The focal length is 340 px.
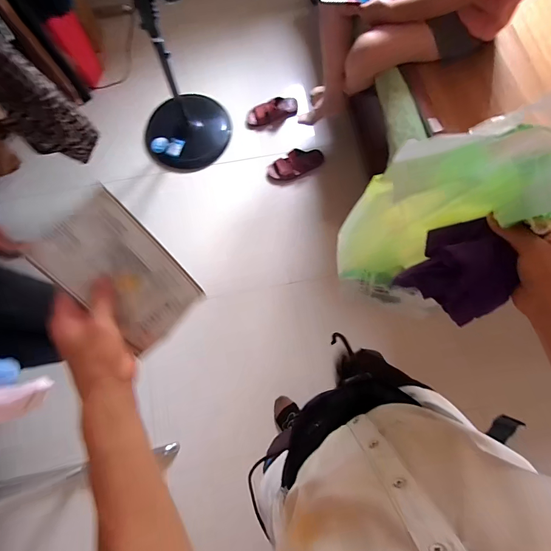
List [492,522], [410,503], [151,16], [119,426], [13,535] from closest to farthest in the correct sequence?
[492,522] → [410,503] → [119,426] → [151,16] → [13,535]

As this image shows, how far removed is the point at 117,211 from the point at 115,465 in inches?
9.53

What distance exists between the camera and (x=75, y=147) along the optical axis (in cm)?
110.8

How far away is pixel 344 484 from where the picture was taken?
0.353 metres

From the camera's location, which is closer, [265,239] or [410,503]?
[410,503]

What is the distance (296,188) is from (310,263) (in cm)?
32.8

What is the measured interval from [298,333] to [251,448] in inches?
18.96

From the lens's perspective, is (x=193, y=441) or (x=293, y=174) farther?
(x=293, y=174)

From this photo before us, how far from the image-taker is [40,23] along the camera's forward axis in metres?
0.949

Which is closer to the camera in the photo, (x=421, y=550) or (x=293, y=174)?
(x=421, y=550)

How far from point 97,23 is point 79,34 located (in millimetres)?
312

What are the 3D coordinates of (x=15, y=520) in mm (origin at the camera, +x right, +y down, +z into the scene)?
(-911, 859, 1230)

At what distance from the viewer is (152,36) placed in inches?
41.98

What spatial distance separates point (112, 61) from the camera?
1755mm

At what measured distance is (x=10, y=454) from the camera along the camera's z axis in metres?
1.265

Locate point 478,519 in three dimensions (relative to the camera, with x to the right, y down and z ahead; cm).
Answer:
(14.0, 16.8, 23.6)

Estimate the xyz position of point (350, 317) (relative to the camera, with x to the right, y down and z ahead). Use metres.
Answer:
(0.307, 0.171, 1.397)

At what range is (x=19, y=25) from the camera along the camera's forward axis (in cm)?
89.3

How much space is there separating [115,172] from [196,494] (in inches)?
49.61

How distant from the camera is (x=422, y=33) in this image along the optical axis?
0.952 meters

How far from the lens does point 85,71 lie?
1.468m

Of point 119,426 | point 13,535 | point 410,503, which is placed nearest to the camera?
point 410,503

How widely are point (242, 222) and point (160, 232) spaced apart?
0.348 meters
